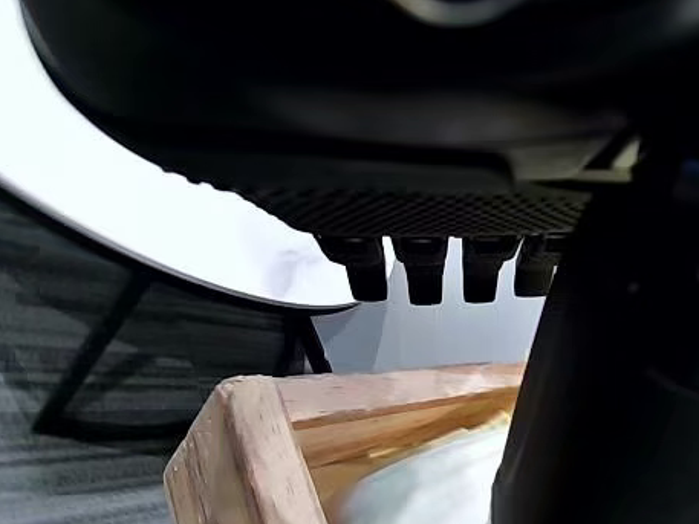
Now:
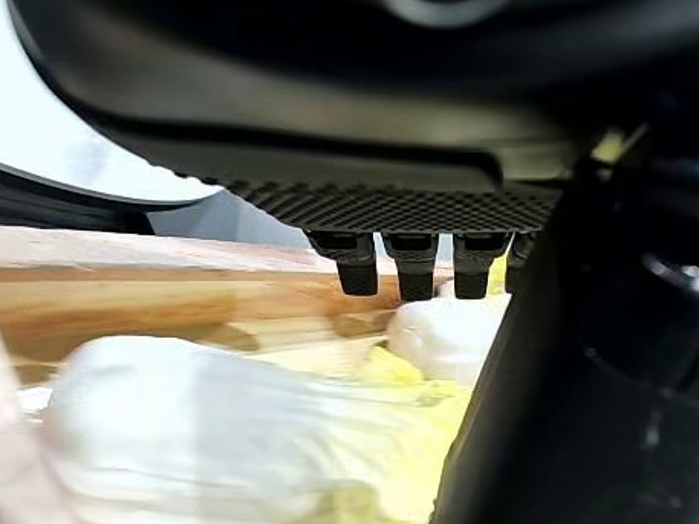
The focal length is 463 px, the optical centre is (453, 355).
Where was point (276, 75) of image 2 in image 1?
on the gripper
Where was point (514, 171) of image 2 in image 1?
on the gripper
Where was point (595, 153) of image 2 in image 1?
on the gripper
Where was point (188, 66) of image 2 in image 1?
on the gripper
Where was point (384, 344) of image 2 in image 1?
hidden
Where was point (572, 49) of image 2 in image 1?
on the gripper
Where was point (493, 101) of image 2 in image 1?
on the gripper
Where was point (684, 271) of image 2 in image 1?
on the gripper
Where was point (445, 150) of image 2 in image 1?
on the gripper
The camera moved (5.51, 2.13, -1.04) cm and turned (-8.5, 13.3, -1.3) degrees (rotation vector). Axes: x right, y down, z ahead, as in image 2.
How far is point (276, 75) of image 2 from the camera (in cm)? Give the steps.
Match in image 1: it moves with the camera, so can't triangulate
Depth by eye ≈ 4.5 cm
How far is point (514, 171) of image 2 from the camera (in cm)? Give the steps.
Match in image 1: it moves with the camera, so can't triangulate
Depth by eye ≈ 5.9 cm
